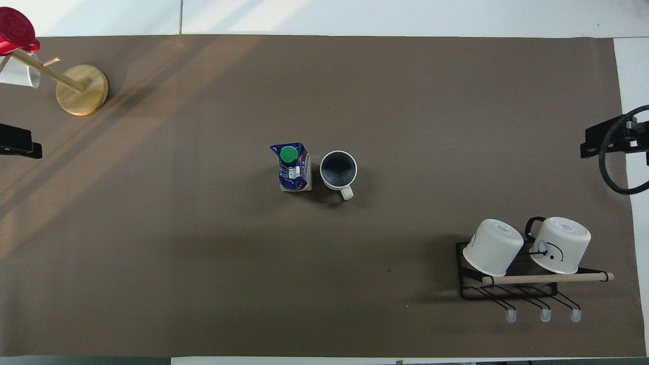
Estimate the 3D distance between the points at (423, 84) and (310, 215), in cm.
43.6
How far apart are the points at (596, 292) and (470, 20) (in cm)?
73.6
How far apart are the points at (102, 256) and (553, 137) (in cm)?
115.1
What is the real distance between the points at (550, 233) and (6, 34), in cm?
107.5
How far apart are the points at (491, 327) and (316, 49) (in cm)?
80.2
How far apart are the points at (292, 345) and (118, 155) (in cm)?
63.2
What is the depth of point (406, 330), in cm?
81.6
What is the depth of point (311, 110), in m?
0.88
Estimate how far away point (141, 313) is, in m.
0.81
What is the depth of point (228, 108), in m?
0.88
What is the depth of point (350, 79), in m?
0.89
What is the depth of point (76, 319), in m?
0.81
